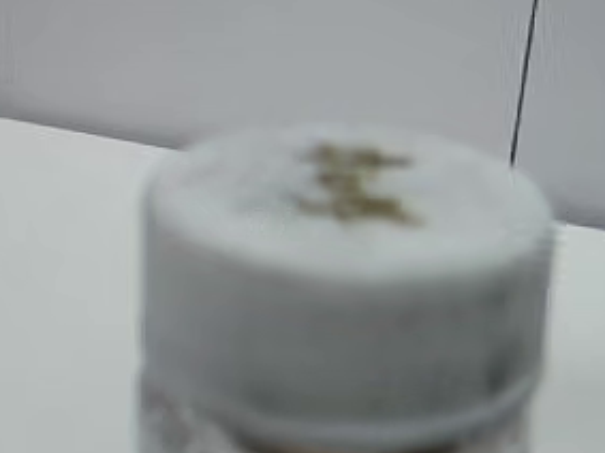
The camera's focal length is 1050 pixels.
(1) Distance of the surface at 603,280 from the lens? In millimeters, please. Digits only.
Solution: 561
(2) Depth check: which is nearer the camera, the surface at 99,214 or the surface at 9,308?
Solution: surface at 9,308
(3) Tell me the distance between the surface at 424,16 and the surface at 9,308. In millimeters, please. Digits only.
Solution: 303
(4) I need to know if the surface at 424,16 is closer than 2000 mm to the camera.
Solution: Yes
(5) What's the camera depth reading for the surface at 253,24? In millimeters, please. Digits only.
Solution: 677
